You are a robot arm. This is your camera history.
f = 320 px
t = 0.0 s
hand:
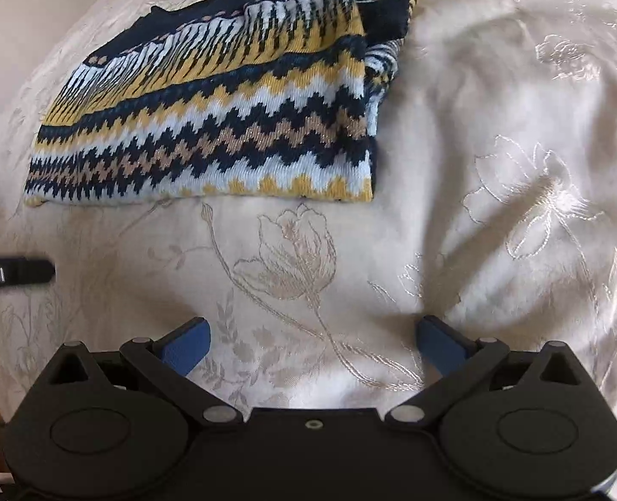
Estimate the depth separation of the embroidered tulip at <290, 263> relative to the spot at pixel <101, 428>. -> The embroidered tulip at <290, 263> is 4.2 inches farther back.
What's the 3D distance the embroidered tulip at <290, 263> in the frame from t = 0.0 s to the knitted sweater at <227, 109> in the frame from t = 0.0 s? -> They're about 3.9 inches apart.
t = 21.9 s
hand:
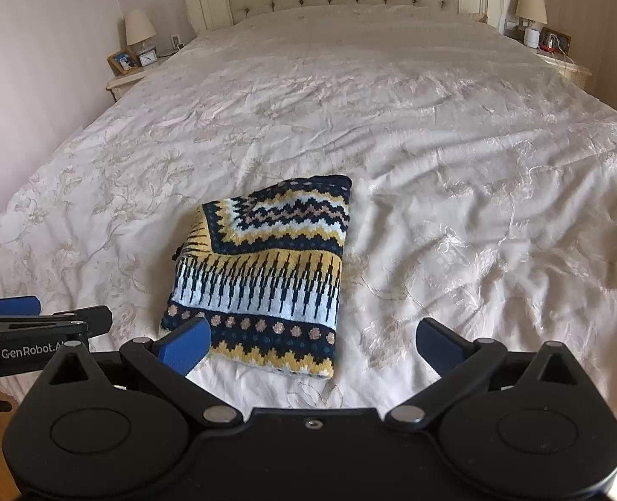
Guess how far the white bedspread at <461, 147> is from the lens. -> Around 19.2 inches.
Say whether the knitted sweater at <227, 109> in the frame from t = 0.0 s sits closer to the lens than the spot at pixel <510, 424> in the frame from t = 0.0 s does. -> No
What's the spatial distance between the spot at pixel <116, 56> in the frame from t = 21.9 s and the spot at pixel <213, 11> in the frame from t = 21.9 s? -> roughly 25.5 inches
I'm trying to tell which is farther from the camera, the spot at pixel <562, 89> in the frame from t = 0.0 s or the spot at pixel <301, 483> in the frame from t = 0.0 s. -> The spot at pixel <562, 89> in the frame from t = 0.0 s is further away.
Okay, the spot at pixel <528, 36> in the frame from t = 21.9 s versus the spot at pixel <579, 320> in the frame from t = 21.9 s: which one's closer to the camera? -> The spot at pixel <579, 320> in the frame from t = 21.9 s is the nearer one.
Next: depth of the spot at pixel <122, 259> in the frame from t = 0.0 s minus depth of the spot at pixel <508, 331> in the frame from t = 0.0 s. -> Estimated 2.6 inches.
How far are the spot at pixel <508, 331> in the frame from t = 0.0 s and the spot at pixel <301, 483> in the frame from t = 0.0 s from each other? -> 4.4 inches
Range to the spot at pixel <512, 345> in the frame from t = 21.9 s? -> About 10.6 inches.
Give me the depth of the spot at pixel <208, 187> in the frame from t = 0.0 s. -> Looks like 6.6 inches.
